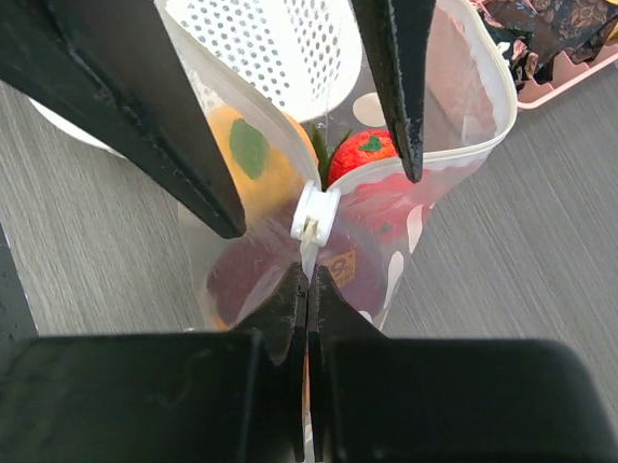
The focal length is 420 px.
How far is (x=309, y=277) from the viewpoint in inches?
4.79

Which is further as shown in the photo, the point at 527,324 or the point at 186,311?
the point at 527,324

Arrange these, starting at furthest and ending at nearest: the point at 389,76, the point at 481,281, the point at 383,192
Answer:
the point at 481,281
the point at 383,192
the point at 389,76

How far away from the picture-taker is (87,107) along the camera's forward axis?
7.5 cm

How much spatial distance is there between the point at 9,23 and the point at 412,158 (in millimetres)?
83

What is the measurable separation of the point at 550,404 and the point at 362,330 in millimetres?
59

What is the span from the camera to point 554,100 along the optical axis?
1.606 ft

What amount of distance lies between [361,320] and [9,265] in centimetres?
31.8

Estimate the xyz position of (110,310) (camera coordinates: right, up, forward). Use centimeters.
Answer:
(-14.8, -5.9, 31.7)

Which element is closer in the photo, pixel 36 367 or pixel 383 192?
pixel 36 367

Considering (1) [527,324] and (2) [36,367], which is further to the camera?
(1) [527,324]

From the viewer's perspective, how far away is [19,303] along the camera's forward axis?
1.013ft

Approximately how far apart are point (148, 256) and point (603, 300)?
45.4 centimetres

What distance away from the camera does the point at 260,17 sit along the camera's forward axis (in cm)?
40.5

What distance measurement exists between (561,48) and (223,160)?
1.335 feet

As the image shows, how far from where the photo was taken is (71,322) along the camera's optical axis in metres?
0.31

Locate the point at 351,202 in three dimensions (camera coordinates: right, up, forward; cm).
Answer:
(1.4, 1.0, 14.1)

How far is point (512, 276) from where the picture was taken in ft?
1.37

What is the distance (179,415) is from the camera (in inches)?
1.34

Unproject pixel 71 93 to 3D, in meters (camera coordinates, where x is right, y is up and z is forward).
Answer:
(-0.041, 0.024, 0.072)

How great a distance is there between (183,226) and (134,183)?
0.06 metres

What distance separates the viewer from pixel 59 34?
0.06 meters

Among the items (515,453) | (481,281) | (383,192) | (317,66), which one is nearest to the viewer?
(515,453)
